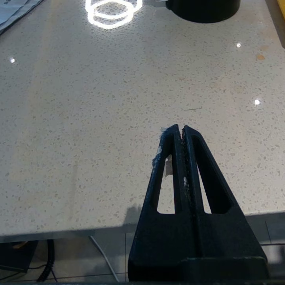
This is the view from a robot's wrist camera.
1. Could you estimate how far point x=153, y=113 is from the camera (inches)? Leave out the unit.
14.1
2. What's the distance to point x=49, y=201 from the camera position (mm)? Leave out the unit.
303
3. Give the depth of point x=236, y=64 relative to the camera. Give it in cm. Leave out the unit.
39.6
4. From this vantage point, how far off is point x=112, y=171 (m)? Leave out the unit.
0.316
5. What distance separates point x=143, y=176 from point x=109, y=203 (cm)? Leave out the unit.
5.1
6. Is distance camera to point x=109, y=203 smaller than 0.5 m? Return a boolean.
true
